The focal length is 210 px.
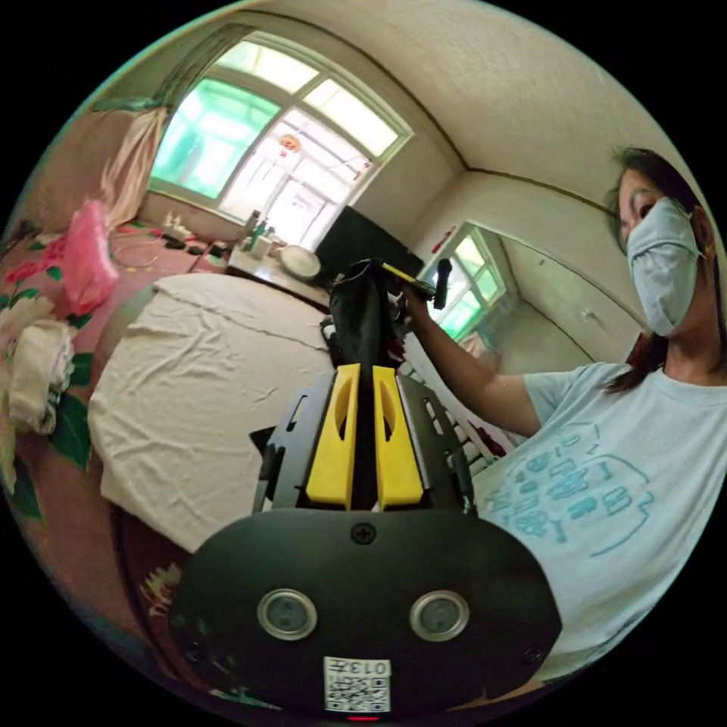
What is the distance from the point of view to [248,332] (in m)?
0.747

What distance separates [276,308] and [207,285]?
38.3 cm

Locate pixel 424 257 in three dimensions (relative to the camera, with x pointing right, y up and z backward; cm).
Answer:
(59.3, 115.2, -198.2)

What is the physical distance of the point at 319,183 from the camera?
59.53 inches

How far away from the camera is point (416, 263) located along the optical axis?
1907 millimetres

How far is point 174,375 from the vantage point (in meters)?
0.408

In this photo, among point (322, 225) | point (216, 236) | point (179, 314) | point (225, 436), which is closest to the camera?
point (225, 436)

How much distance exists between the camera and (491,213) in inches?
60.26

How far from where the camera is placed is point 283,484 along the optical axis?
0.205 feet

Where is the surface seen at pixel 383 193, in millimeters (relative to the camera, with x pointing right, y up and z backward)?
(165, 1735, -1682)

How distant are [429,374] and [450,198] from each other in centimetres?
202.5

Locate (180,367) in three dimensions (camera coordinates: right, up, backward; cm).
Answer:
(-48.9, 0.7, -43.6)

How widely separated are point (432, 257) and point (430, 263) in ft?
0.221

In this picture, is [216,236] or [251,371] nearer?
[251,371]

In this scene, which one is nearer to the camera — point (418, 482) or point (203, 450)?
point (418, 482)

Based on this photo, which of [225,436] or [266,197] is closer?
[225,436]

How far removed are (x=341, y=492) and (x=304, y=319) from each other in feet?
4.025

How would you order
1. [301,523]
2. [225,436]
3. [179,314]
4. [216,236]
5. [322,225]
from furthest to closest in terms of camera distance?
[322,225]
[216,236]
[179,314]
[225,436]
[301,523]

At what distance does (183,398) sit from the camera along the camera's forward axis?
39.0 centimetres

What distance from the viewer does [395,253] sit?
182.6 cm

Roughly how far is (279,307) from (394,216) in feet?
5.557

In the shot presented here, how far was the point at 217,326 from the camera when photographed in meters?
0.648

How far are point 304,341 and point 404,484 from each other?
988 mm
